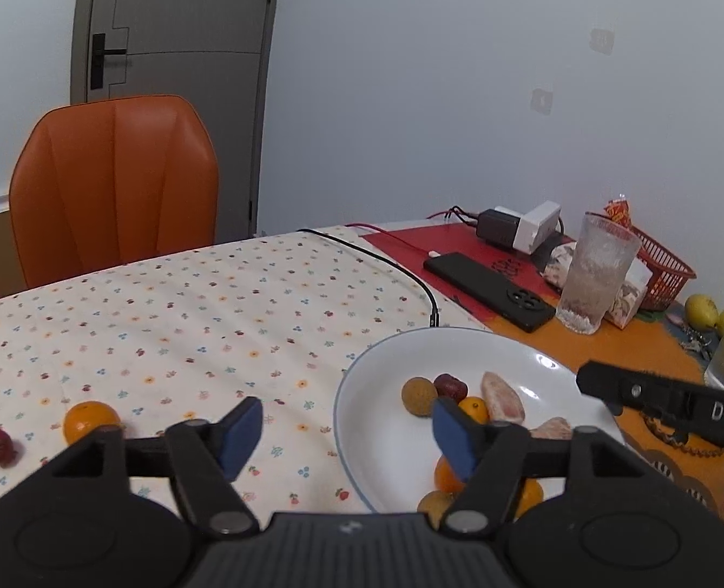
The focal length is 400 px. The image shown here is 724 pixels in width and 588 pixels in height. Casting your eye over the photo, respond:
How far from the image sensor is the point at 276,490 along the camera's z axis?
0.217 metres

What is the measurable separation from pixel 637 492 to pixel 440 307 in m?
0.364

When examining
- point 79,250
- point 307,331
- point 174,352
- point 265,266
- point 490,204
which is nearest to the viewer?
point 174,352

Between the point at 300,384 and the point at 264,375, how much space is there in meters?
0.029

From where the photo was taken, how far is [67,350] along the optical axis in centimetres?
27.6

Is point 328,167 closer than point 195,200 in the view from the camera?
No

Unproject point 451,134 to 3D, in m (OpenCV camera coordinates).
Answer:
(0.234, -0.414, 0.972)

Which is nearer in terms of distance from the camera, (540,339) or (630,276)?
(540,339)

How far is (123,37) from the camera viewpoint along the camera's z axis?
116.5 cm

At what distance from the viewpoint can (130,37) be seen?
118.4 cm

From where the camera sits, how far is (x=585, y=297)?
41.0 centimetres

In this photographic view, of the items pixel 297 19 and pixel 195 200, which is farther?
pixel 297 19

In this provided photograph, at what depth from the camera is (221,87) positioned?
61.78 inches

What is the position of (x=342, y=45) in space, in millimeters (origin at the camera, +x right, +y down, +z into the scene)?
(-60, -867, 1206)

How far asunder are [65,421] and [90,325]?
147 mm

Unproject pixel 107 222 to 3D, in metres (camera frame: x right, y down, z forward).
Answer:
(-0.577, -0.169, 0.774)

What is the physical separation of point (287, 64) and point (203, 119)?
0.451 m

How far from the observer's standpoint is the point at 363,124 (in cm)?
122.9

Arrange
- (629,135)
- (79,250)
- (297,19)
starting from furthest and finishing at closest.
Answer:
(297,19) > (79,250) > (629,135)

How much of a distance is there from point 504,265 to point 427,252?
118 millimetres

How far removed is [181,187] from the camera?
78.9cm

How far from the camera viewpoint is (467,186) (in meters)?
0.975

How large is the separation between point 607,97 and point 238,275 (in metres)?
0.762
